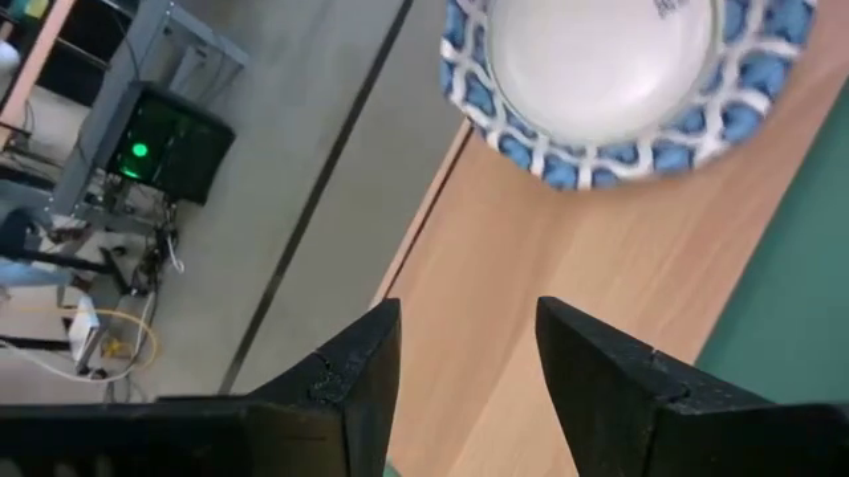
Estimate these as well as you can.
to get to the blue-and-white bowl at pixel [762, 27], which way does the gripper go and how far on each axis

15.6 cm to the right / 8.4 cm up / 14.1 cm forward

